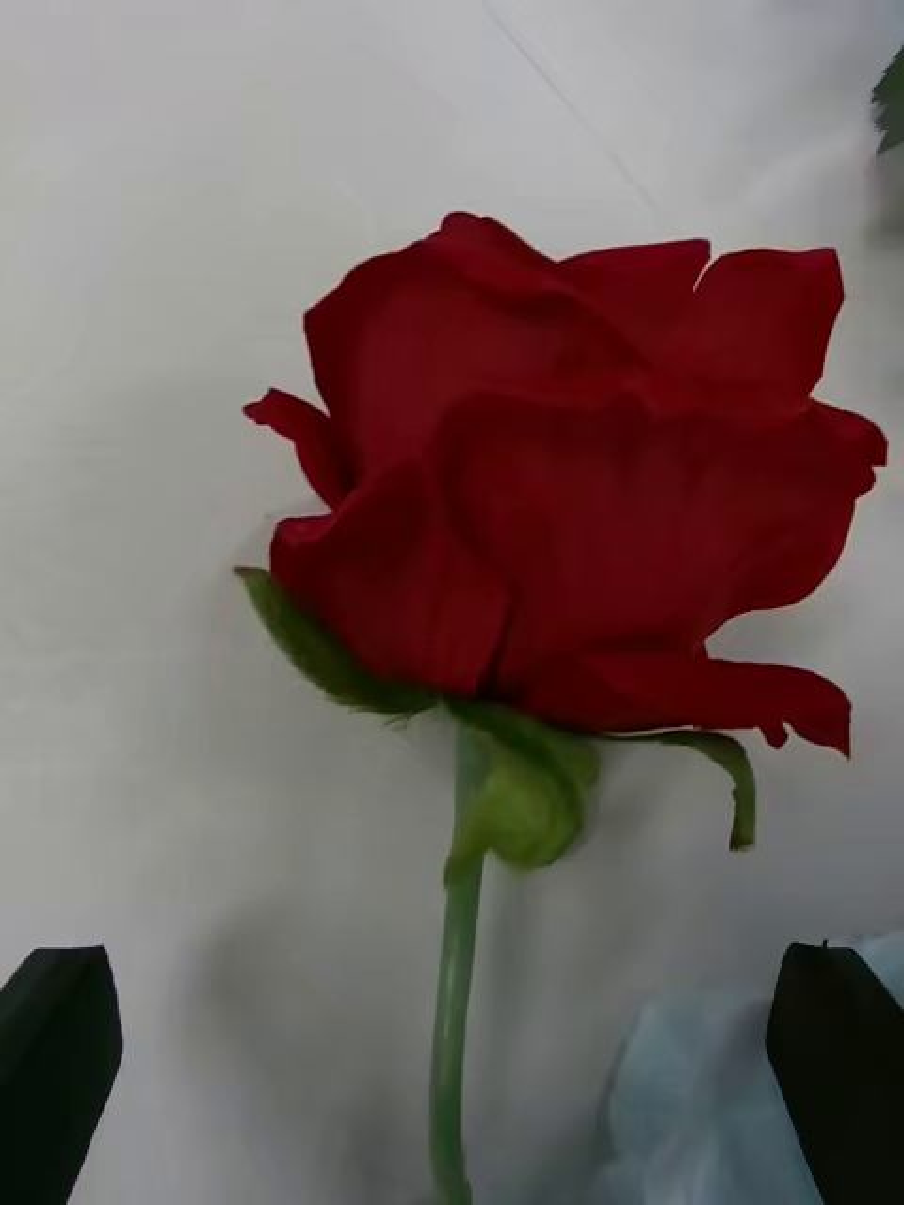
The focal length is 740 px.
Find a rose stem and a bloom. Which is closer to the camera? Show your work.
Rose stem: pixel (452, 1017), depth ~ 13.2 cm
Bloom: pixel (565, 494), depth ~ 8.0 cm
Comparison: 8.0 < 13.2
Closer: bloom
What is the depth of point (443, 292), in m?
0.09
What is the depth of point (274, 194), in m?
0.16
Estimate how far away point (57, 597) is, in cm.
13.7
